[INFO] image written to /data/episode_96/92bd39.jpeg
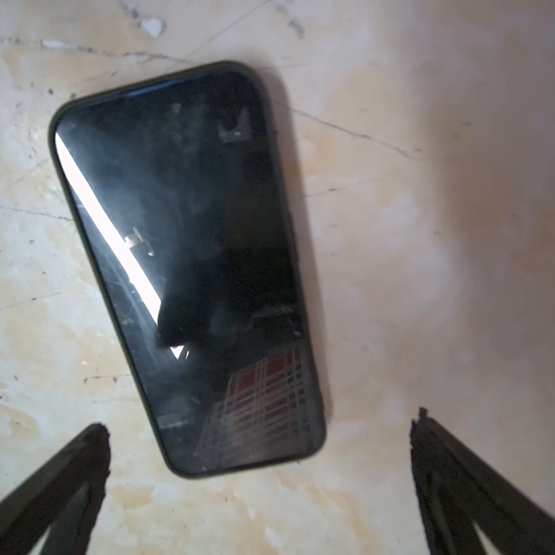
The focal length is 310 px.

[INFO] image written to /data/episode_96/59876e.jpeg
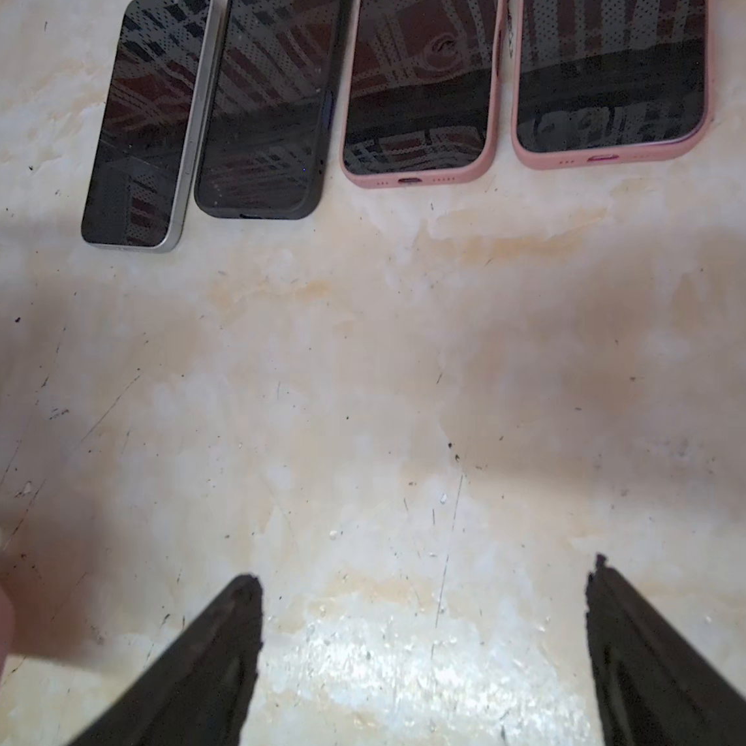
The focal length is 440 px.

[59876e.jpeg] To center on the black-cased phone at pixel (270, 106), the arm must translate left.
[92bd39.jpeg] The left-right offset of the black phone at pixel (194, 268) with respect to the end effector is 2.3 cm to the left.
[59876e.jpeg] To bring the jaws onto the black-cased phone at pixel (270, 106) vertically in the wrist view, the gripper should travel 9.5 cm up.
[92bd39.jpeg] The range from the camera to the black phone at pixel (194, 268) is 11.8 cm.
